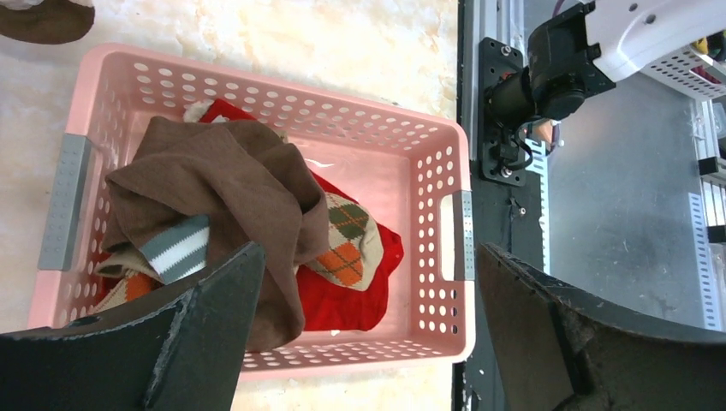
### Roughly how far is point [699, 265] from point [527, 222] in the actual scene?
about 15.0 inches

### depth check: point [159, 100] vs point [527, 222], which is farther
point [527, 222]

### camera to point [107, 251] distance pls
about 9.1 inches

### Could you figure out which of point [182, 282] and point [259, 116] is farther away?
point [259, 116]

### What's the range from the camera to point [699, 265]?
about 23.8 inches

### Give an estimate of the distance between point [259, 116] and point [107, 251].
about 6.1 inches

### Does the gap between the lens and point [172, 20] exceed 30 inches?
nope

